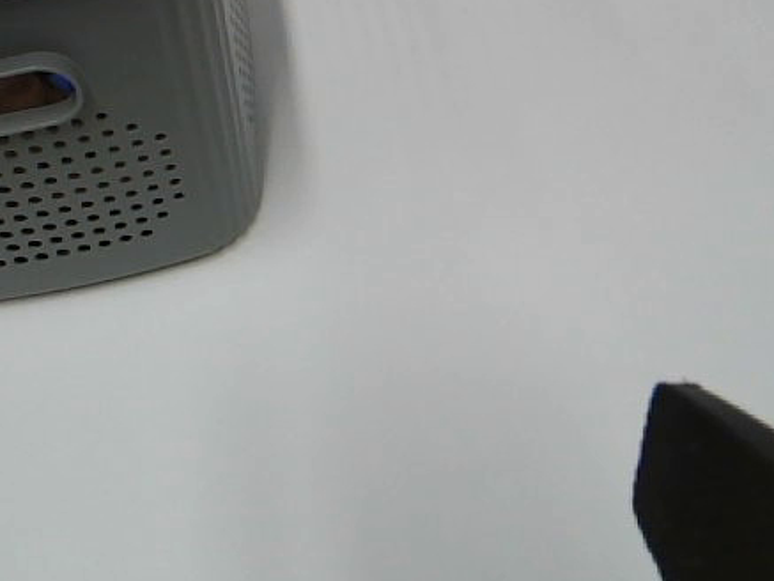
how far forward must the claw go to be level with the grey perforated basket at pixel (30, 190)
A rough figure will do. Roughly 0.27 m.
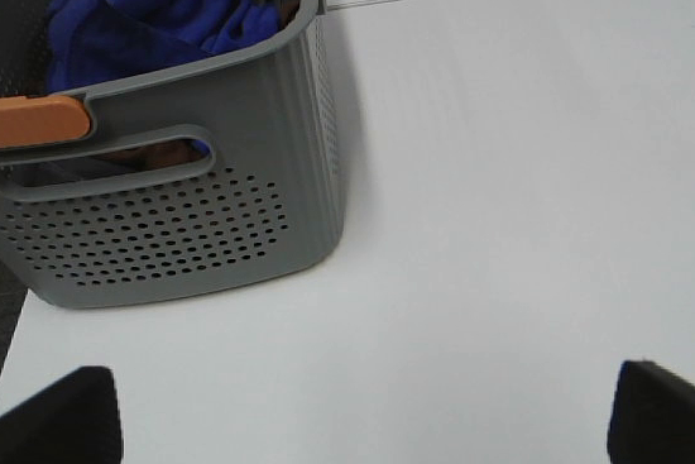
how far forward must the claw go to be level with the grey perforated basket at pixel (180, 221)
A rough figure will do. Roughly 0.27 m.
